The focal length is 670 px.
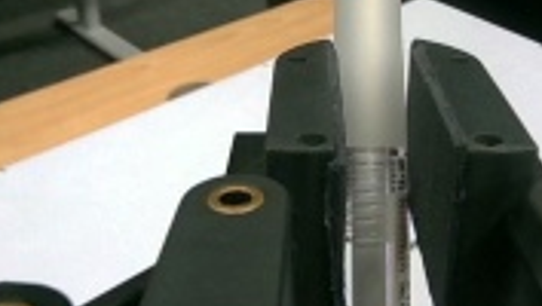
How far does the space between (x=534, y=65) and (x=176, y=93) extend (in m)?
0.276

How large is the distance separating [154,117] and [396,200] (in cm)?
35.5

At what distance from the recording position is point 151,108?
1.562 feet

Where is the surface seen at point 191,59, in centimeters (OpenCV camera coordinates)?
(-6.3, -7.6, 53.8)

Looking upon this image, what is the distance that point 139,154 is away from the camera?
0.404 metres

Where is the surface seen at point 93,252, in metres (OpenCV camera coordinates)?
(-0.087, 0.049, 0.339)

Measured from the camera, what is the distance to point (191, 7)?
2097 millimetres

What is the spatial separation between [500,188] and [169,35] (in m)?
1.906

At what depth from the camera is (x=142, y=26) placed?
1975 mm

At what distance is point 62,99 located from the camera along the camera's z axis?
0.486 metres

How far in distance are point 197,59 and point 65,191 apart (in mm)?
197

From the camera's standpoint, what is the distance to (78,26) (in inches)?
74.73

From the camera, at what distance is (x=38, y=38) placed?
1926 millimetres

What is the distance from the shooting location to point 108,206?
0.367 m

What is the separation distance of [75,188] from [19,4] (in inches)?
75.47

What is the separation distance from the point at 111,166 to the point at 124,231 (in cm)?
5.7

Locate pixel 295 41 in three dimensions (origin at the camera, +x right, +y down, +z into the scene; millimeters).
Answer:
(22, -96, 566)

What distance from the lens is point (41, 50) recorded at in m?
1.869
